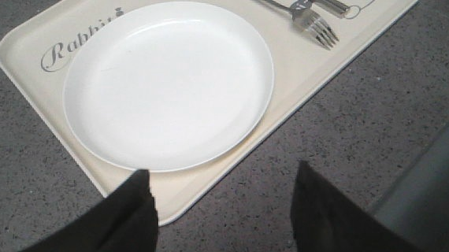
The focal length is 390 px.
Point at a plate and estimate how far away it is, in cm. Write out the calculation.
Location: (168, 87)
Edge pixels: (64, 86), (272, 86)
Span in the image = 272 - 64 = 208 px
Actual span ≈ 18.3 cm
Depth = focal length × actual span / span in the image = 390 × 18.3 / 208 = 34.3 cm
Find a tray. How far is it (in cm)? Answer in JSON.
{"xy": [35, 53], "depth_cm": 39.0}
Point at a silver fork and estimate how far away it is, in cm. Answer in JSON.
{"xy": [306, 19], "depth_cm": 37.0}
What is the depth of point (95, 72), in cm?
36.4
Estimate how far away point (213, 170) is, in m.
0.306
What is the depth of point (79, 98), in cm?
34.5
